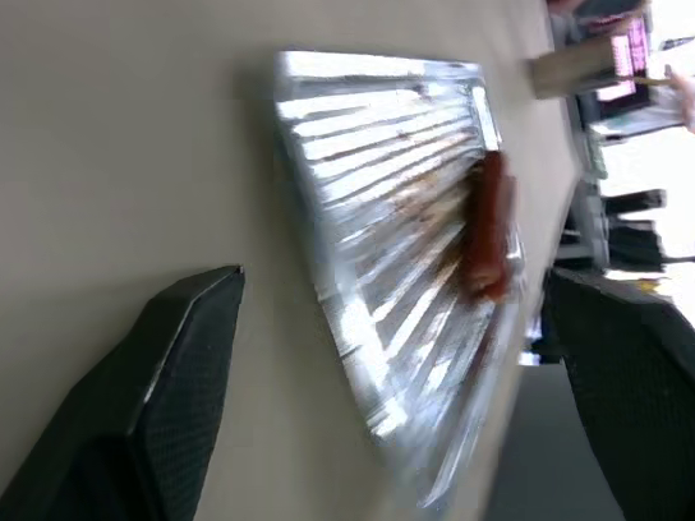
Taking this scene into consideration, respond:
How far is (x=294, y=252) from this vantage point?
0.386 feet

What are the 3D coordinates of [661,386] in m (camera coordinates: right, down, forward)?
(0.040, 0.016, 0.063)

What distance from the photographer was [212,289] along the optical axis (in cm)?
8.2

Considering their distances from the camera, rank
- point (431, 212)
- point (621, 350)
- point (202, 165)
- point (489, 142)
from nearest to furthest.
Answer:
point (621, 350), point (202, 165), point (431, 212), point (489, 142)

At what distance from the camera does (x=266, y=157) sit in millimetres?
114

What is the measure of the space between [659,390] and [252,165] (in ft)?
0.280

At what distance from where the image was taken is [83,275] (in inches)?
3.06

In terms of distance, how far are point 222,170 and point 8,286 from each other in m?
0.046

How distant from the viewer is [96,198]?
8.1 centimetres

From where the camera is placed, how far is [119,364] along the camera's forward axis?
0.211ft

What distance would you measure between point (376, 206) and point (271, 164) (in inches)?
1.90

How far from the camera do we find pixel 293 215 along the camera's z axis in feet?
0.392

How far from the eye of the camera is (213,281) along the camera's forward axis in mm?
85

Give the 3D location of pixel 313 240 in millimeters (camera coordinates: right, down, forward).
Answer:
(-8, -5, 123)

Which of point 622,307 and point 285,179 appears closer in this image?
point 622,307

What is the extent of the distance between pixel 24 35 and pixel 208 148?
3.6 cm

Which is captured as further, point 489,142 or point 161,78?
point 489,142

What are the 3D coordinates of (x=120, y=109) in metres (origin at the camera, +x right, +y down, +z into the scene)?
(-0.039, -0.026, 0.087)

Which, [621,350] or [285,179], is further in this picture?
[285,179]

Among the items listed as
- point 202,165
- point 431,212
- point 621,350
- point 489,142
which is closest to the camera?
point 621,350

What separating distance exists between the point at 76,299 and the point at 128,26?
0.050 metres

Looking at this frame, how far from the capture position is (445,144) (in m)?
0.223

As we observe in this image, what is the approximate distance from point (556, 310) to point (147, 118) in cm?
8.4
